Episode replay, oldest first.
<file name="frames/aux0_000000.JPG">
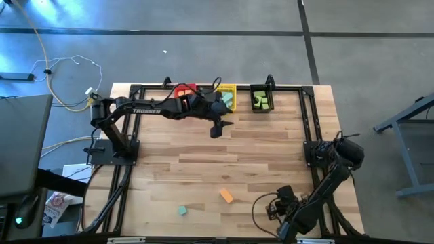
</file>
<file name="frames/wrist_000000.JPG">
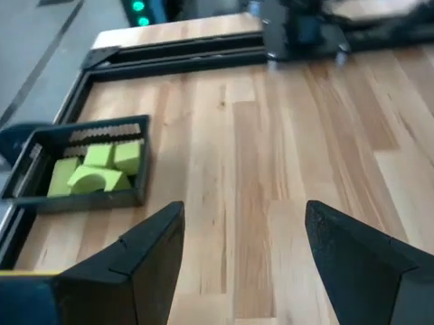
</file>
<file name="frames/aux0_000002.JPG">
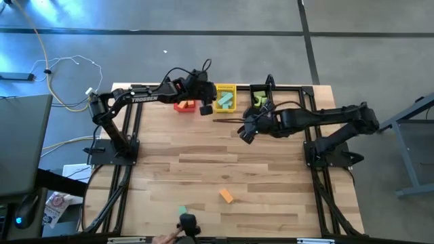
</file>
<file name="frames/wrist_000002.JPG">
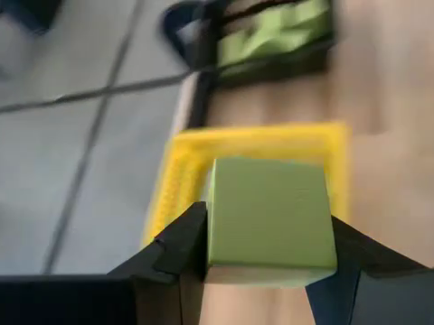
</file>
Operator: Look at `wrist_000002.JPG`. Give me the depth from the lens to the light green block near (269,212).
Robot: 0.077 m
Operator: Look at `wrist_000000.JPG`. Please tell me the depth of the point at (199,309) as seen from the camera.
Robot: 0.264 m
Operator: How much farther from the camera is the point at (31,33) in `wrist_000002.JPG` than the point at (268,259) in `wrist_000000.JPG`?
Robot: 2.660 m
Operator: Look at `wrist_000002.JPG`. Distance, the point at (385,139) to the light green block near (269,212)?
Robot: 0.219 m
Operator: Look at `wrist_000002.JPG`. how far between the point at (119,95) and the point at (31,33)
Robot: 1.809 m
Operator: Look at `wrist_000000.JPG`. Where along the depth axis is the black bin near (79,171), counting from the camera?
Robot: 0.345 m
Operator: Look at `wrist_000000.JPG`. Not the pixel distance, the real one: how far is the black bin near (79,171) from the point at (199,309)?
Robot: 0.206 m
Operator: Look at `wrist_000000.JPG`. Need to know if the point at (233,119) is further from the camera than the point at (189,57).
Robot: No
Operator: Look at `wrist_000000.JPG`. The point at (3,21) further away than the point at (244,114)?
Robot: Yes
